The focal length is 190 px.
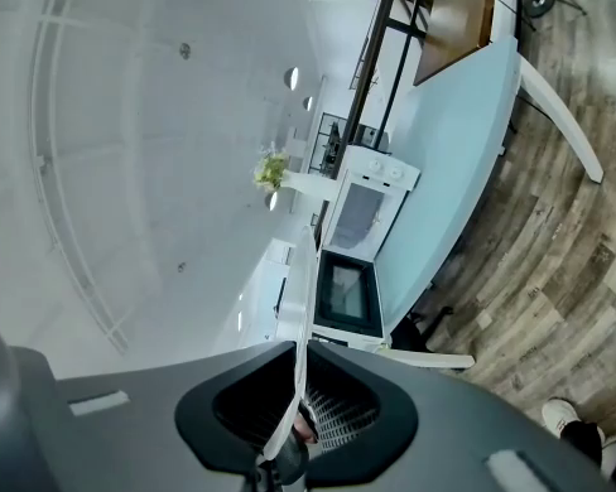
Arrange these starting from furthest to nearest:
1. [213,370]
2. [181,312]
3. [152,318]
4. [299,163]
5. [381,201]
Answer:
[299,163]
[181,312]
[152,318]
[381,201]
[213,370]

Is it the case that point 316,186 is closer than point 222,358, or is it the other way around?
point 222,358

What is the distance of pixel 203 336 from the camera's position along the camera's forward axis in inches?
124.25

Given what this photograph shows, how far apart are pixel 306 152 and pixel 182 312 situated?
6.548 meters

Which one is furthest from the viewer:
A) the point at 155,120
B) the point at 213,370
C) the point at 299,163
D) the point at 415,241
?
the point at 299,163

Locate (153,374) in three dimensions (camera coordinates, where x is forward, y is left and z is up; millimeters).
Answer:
(55, 62, -51)

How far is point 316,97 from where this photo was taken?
5.867 meters

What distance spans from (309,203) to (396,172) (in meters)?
7.174

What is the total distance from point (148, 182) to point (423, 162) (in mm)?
3252

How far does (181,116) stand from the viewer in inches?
92.01

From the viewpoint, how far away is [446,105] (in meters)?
0.476

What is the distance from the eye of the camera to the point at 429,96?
0.601 m

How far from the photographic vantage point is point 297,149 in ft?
20.434

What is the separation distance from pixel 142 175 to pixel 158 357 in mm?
2941

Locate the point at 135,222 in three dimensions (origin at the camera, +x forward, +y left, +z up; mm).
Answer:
(2181, 2477, 347)

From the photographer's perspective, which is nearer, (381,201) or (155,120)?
(381,201)

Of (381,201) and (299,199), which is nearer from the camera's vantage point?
(381,201)

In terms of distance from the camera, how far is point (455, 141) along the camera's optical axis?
422 millimetres

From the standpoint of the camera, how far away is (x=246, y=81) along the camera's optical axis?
320.4 cm

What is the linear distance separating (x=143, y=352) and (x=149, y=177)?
2788mm

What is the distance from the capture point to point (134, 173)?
1.956 meters

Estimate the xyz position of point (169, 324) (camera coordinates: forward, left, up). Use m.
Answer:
(2.839, 2.491, -1.418)

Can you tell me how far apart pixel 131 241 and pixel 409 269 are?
3.302m
